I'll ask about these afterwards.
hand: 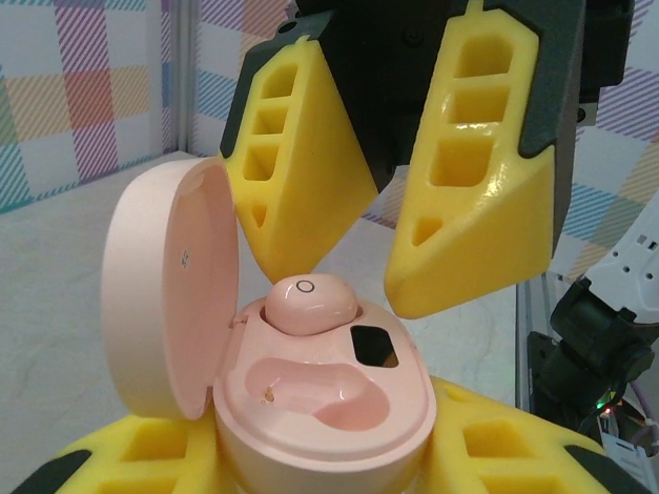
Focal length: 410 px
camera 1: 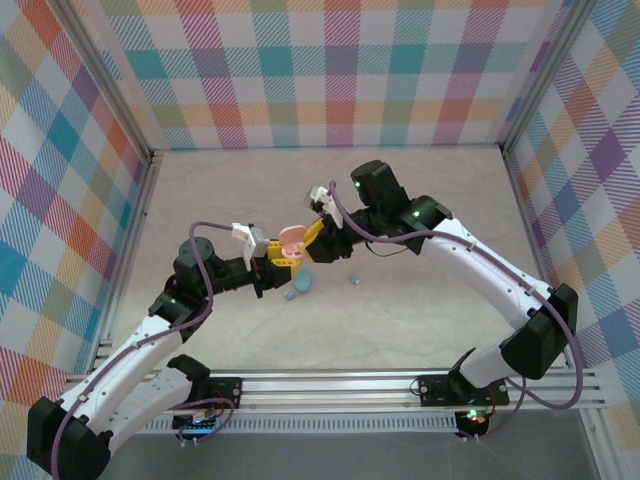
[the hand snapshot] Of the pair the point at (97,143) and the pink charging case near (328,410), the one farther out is the point at (97,143).
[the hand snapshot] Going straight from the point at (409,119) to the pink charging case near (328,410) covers 105 millimetres.
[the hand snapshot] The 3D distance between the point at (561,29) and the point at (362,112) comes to 63 millimetres.
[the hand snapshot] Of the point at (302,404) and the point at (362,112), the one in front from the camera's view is the point at (302,404).
